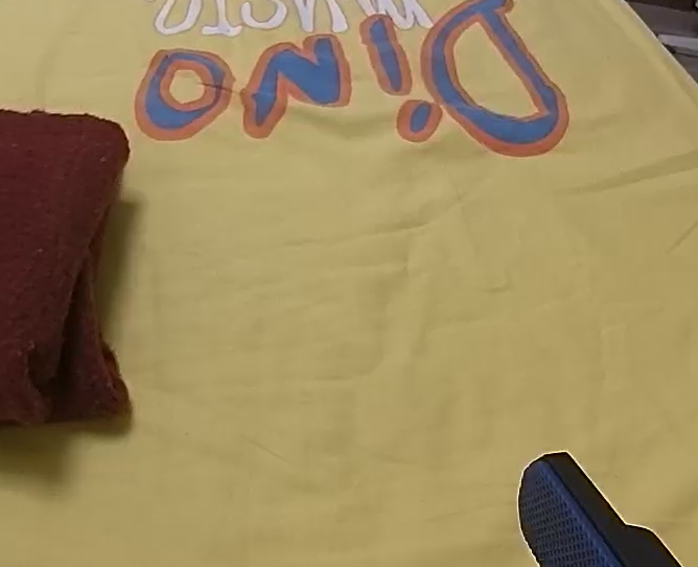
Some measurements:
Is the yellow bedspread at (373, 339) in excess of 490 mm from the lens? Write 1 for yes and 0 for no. 0
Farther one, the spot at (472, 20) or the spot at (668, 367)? The spot at (472, 20).
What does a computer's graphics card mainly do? Renders images for display
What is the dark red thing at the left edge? It looks like a folded piece of thick, textured cloth, perhaps a towel.
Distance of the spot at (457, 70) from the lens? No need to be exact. ~541 mm.
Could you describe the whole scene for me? A yellow cloth with upside-down printed lettering covers most of the view. A folded dark red cloth lies on it at the left, and a black and blue gripper finger reaches in from the bottom right.
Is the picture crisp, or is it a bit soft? It's a bit soft, with fine details slightly blurred.
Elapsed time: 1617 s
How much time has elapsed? 1617 seconds
